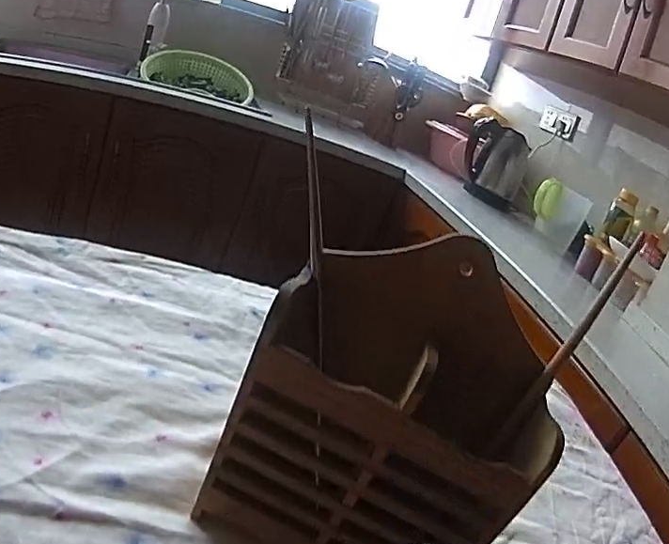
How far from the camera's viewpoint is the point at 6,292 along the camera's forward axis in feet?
1.288

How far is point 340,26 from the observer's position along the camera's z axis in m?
1.646

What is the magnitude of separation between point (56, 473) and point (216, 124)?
1126 millimetres

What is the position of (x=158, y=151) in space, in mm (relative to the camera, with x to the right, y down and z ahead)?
(-391, -288, 1287)

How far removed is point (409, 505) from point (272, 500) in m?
0.069

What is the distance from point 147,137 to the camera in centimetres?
126.5

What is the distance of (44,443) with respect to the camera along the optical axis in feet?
0.919

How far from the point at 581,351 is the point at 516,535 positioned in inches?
17.46

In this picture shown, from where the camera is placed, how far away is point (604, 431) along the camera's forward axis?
70.4 cm

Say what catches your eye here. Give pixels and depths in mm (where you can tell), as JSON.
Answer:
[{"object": "kettle", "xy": [498, 158], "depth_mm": 1552}, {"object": "dark chopstick", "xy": [312, 219]}, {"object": "slatted wooden utensil holder", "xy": [371, 435], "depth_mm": 249}, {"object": "green colander", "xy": [197, 78], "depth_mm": 1526}, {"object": "wooden stick", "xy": [593, 312], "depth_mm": 293}]

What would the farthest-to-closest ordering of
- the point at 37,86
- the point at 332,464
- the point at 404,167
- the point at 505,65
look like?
the point at 505,65 → the point at 404,167 → the point at 37,86 → the point at 332,464

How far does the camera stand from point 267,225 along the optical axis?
1.428 metres

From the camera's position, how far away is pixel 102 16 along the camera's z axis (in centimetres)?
157.1

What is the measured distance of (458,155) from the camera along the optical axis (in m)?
1.716

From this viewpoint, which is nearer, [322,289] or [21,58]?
[322,289]

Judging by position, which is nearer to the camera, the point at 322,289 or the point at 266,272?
the point at 322,289

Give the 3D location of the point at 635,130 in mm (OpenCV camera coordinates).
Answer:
(862, -426, 1442)

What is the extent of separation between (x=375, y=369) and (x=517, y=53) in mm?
2038
